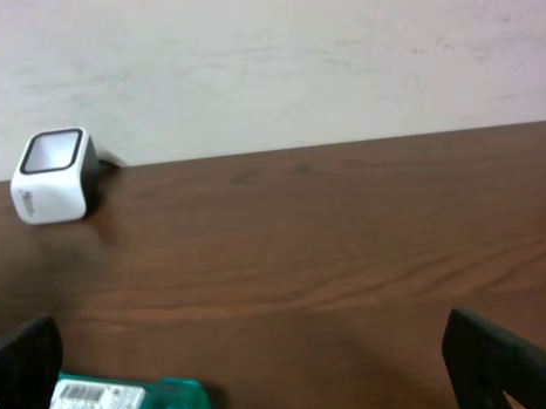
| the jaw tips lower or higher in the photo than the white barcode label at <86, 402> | higher |
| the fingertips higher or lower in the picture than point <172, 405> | higher |
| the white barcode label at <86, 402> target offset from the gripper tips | 9.3 centimeters left; 12.2 centimeters down; 8.1 centimeters forward |
